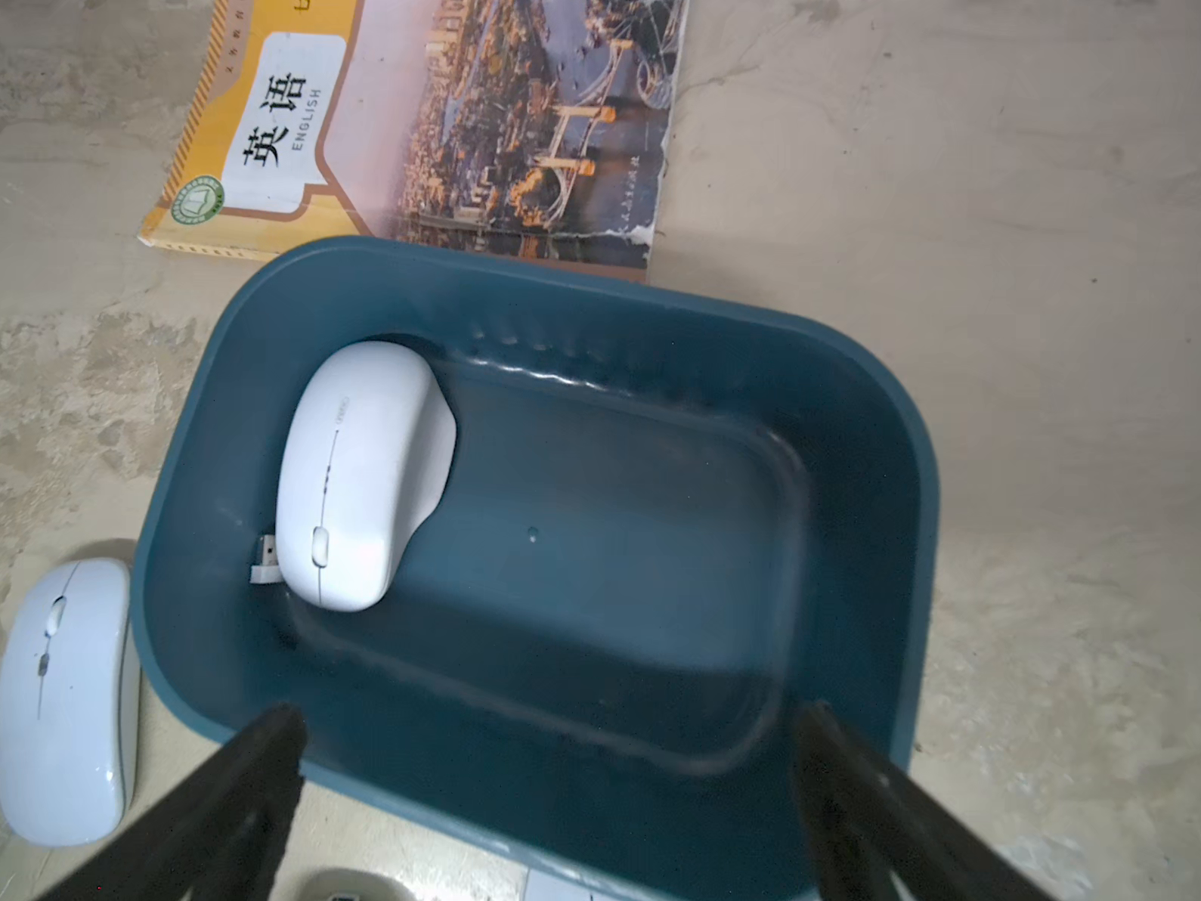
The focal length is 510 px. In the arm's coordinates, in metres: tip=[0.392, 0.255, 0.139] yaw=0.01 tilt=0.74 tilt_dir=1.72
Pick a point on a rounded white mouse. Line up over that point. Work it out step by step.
Rounded white mouse: at (364, 472)
Spot straight below the gripper: (586, 662)
Gap right in the picture ≈ -0.088 m
Gap up in the picture ≈ 0.070 m
Picture right, in the arm's axes = (cos(yaw), sin(yaw)) = (cos(0.01), sin(0.01)) = (1.000, 0.010)
Picture up, in the arm's axes = (-sin(yaw), cos(yaw)) = (-0.010, 1.000)
Move = gap right · picture right + gap up · picture up = -0.088 · (1.000, 0.010) + 0.070 · (-0.010, 1.000) = (-0.089, 0.069) m
Target = tip + move = (0.392, 0.255) + (-0.089, 0.069) = (0.303, 0.324) m
Distance to move = √((-0.089)² + 0.069²) = 0.113 m
Lined up already (within 0.02 m)? 0.113 ≥ 0.02, so no
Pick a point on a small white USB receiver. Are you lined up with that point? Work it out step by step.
Small white USB receiver: at (265, 558)
Spot straight below the gripper: (586, 662)
Gap right in the picture ≈ -0.137 m
Gap up in the picture ≈ 0.038 m
Picture right, in the arm's axes = (cos(yaw), sin(yaw)) = (cos(0.01), sin(0.01)) = (1.000, 0.010)
Picture up, in the arm's axes = (-sin(yaw), cos(yaw)) = (-0.010, 1.000)
Move = gap right · picture right + gap up · picture up = -0.137 · (1.000, 0.010) + 0.038 · (-0.010, 1.000) = (-0.137, 0.037) m
Target = tip + move = (0.392, 0.255) + (-0.137, 0.037) = (0.255, 0.292) m
Distance to move = √((-0.137)² + 0.037²) = 0.142 m
Lined up (within 0.02 m)? 0.142 ≥ 0.02, so no
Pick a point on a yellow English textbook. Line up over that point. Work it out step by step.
Yellow English textbook: at (419, 125)
Spot straight below the gripper: (586, 662)
Gap right in the picture ≈ -0.080 m
Gap up in the picture ≈ 0.239 m
Picture right, in the arm's axes = (cos(yaw), sin(yaw)) = (cos(0.01), sin(0.01)) = (1.000, 0.010)
Picture up, in the arm's axes = (-sin(yaw), cos(yaw)) = (-0.010, 1.000)
Move = gap right · picture right + gap up · picture up = -0.080 · (1.000, 0.010) + 0.239 · (-0.010, 1.000) = (-0.082, 0.238) m
Target = tip + move = (0.392, 0.255) + (-0.082, 0.238) = (0.310, 0.493) m
Distance to move = √((-0.082)² + 0.238²) = 0.252 m
Lined up already (within 0.02 m)? 0.252 ≥ 0.02, so no
